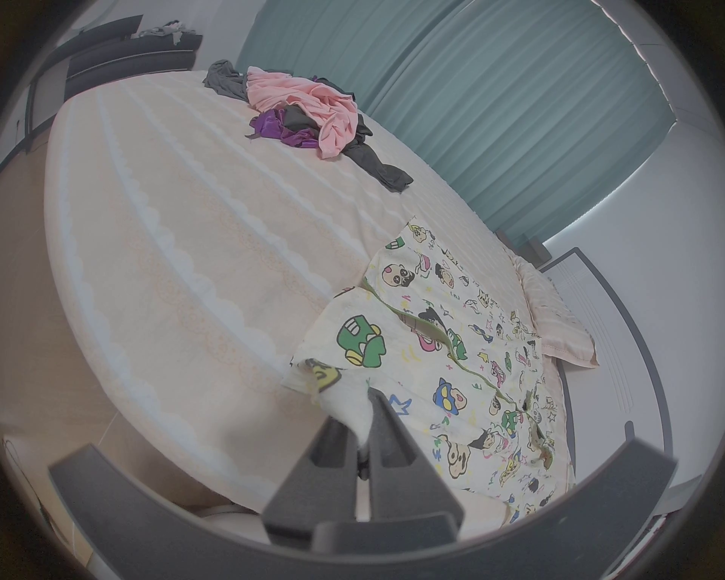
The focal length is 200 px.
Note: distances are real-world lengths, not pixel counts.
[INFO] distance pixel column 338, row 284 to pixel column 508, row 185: 168 cm
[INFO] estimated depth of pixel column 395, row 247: 24 cm
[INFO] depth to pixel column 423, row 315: 21 cm
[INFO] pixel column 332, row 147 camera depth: 31 cm
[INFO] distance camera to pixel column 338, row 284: 19 cm
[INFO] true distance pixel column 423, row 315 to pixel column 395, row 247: 9 cm
